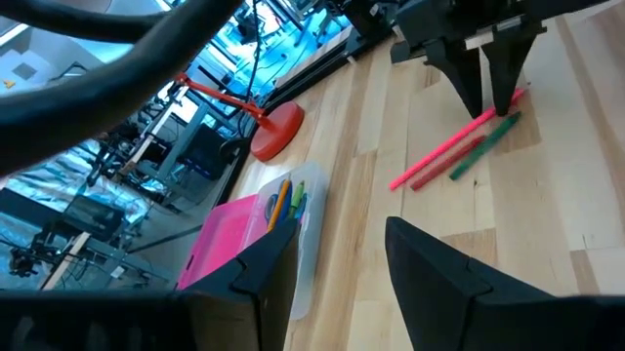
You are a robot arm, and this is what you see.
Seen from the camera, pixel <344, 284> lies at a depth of 33.1 cm.
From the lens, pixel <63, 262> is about 261.4 cm away.
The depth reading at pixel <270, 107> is 80.5 cm.
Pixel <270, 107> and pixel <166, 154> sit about 287.3 cm from each other.
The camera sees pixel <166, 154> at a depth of 329.3 cm.
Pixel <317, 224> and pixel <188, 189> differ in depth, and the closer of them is pixel <317, 224>.
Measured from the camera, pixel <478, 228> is 26.3 cm away.
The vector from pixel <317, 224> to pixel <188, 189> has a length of 359.9 cm.
